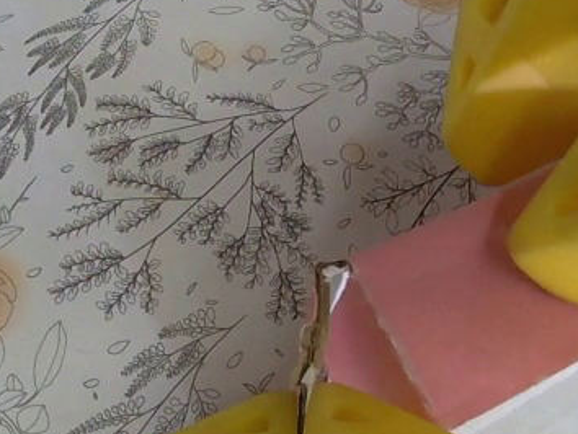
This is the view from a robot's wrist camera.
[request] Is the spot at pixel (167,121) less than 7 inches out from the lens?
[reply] No
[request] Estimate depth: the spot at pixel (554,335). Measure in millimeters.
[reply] Around 86 millimeters.
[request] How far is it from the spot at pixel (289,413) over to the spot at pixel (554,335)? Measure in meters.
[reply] About 0.037 meters apart.
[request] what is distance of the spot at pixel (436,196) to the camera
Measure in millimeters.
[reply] That's 238 millimeters.
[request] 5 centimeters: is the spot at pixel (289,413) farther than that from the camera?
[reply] Yes
